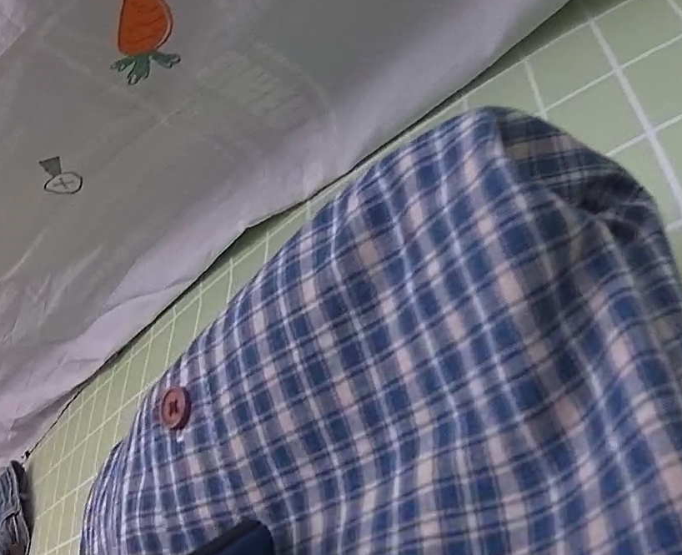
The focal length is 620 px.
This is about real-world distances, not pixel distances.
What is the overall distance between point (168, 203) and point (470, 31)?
0.219 meters

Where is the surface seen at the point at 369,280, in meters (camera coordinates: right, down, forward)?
(0.006, 0.001, 0.129)

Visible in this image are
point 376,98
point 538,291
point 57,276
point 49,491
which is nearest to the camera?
point 538,291

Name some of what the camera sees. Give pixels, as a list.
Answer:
- red button [173, 406]

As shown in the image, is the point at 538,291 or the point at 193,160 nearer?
the point at 538,291

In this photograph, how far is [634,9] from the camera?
24.5cm

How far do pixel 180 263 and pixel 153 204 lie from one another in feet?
0.194

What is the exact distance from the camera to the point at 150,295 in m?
0.474

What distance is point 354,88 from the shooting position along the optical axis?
1.046 ft

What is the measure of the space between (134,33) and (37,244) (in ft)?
0.699

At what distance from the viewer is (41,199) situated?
382 millimetres

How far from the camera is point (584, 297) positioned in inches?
4.00

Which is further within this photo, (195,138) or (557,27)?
(195,138)

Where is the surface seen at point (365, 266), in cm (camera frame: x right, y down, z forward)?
(0.5, -0.2, 12.9)

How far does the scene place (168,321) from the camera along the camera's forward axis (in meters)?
0.468

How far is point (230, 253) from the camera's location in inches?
16.79

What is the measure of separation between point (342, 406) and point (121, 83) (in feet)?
0.816

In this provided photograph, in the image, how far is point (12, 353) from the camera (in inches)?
22.40
